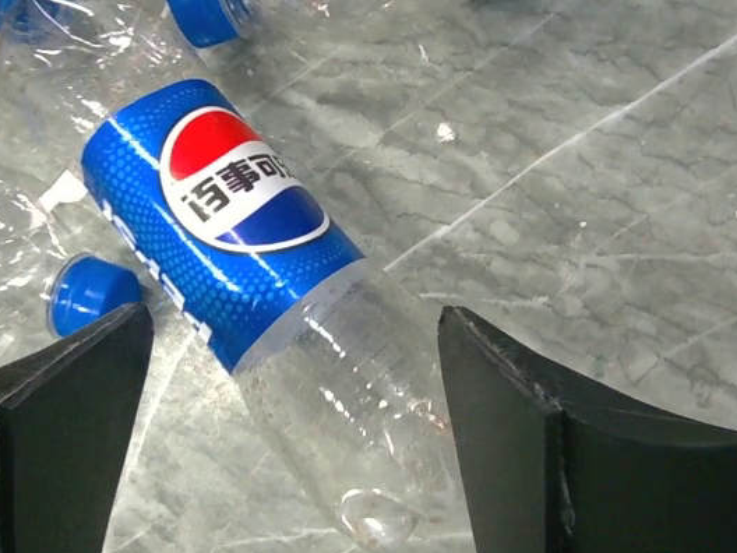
Input: If you scanned the image starting at its left edge, which would you reach last, the blue-labelled bottle at (317, 333) or the blue cap at (95, 286)?
(a) the blue cap (b) the blue-labelled bottle
Output: (b)
Input: Which direction, right or left in the image, do you nudge the blue-labelled bottle at (317, 333) to move it nearer the blue cap at (95, 286)?
(a) right (b) left
Output: (b)
